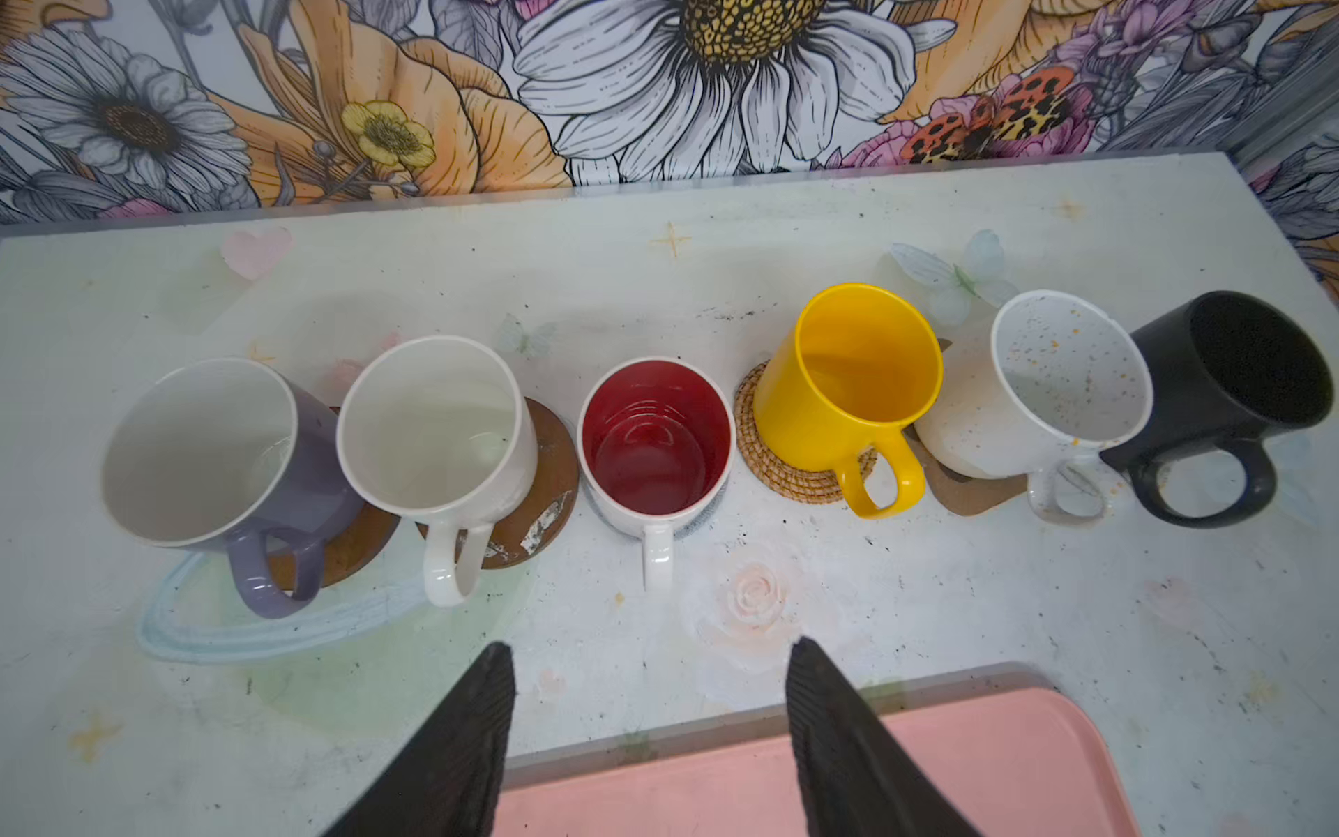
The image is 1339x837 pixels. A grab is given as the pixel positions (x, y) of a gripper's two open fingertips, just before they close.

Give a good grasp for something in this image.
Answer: [[630, 721], [651, 819]]

